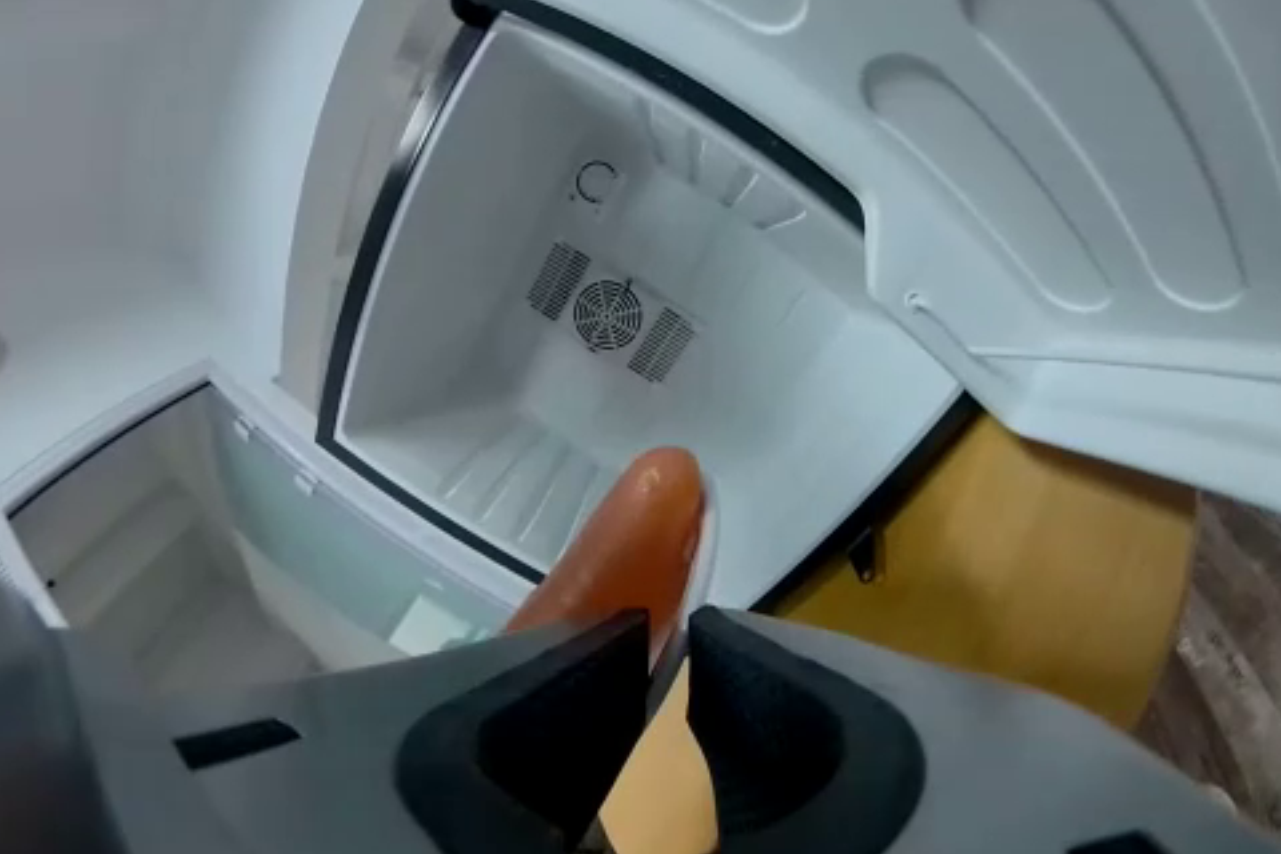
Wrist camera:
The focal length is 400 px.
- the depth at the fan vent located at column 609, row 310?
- 460 mm.
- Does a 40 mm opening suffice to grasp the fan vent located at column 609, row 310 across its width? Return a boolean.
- False
